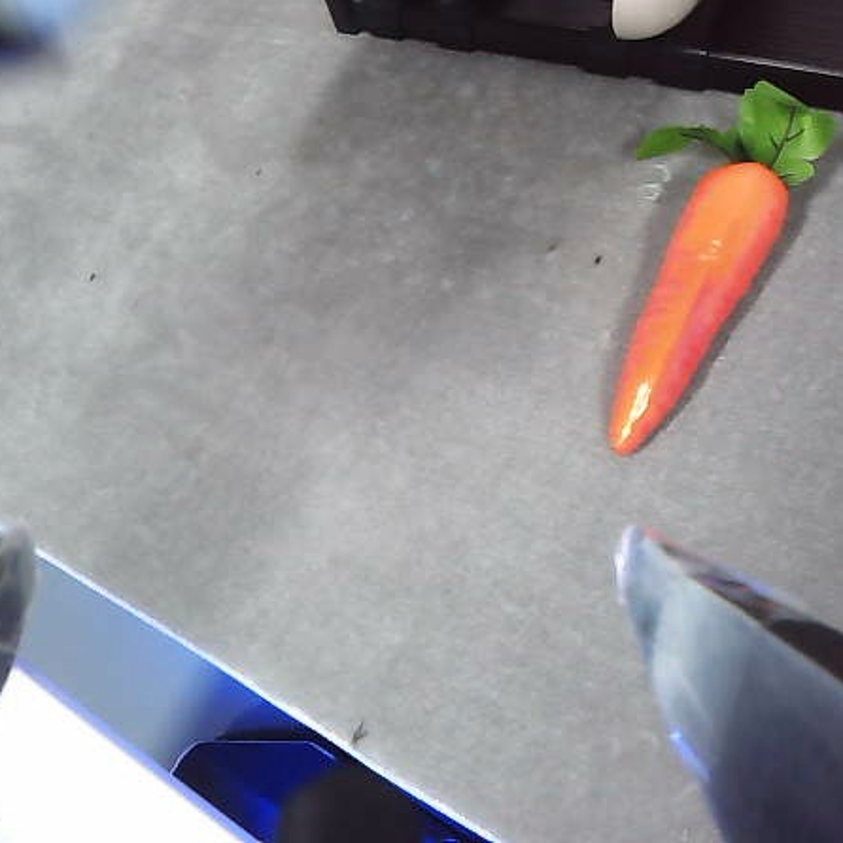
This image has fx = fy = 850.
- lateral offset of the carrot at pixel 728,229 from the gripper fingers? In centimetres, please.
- Right by 16.9 centimetres.
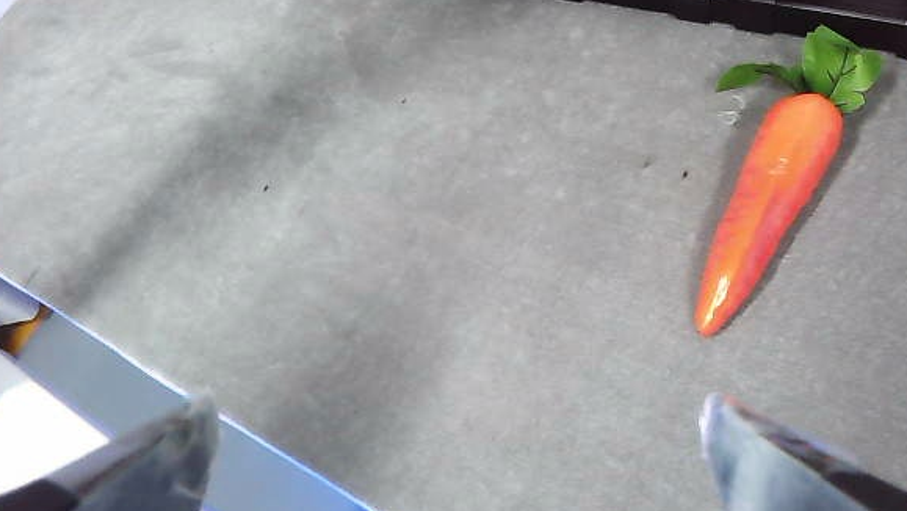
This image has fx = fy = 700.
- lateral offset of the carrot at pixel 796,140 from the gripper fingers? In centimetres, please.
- Right by 17.1 centimetres.
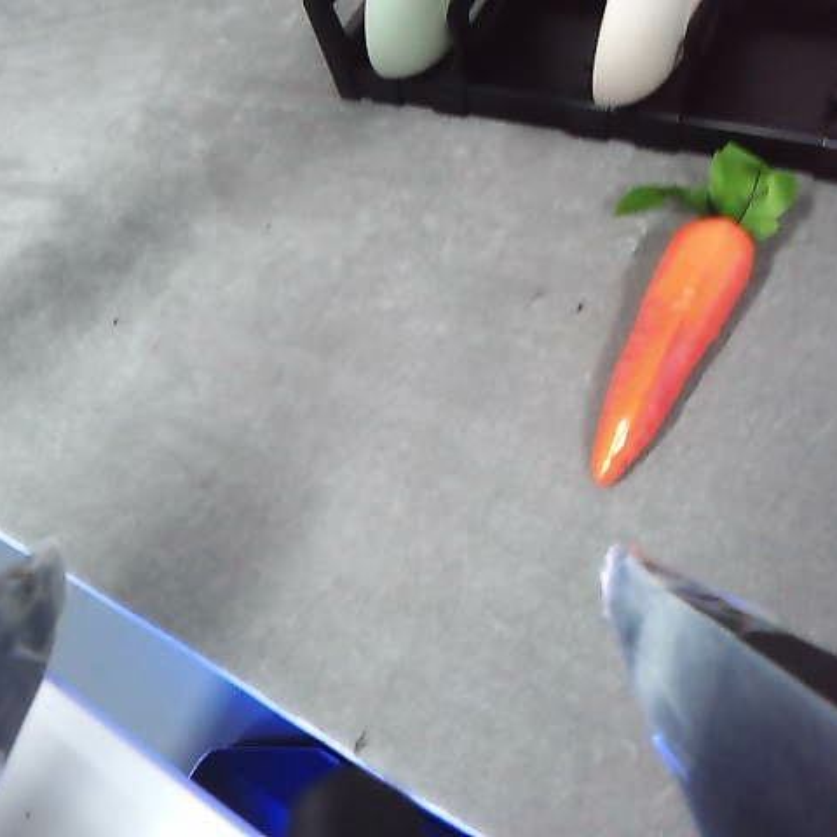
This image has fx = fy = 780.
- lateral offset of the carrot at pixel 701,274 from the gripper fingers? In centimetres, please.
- Right by 16.9 centimetres.
